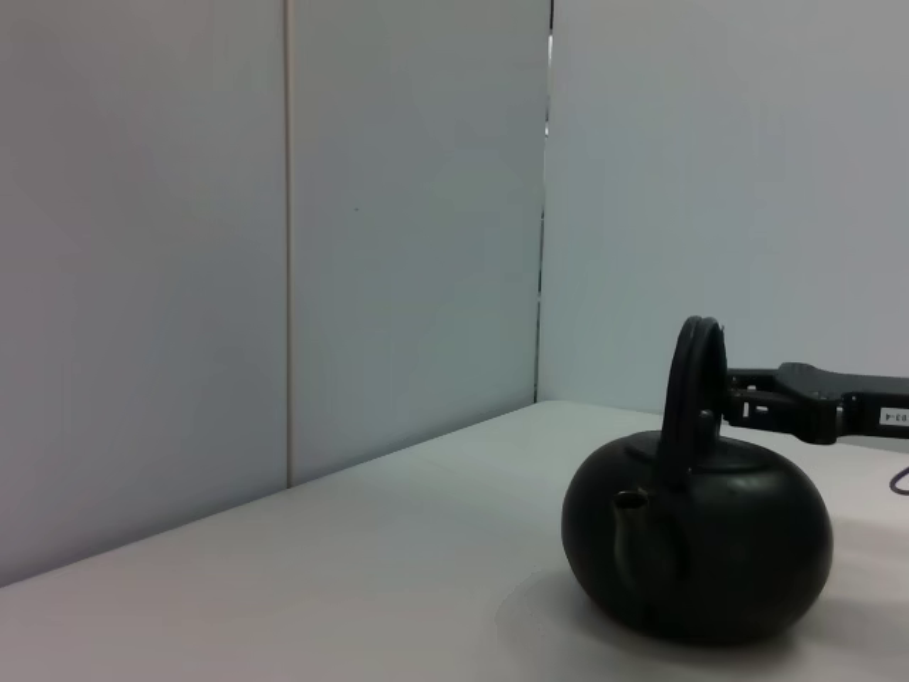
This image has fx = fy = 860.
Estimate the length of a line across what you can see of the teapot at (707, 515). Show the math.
Real size ≈ 17.0 cm
Opposite edges: (641, 632), (794, 364)
Size in the image = sqrt((794 - 641)^2 + (632 - 364)^2) = 309 px
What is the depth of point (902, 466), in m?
0.741
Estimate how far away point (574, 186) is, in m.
0.937
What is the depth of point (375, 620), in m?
0.448
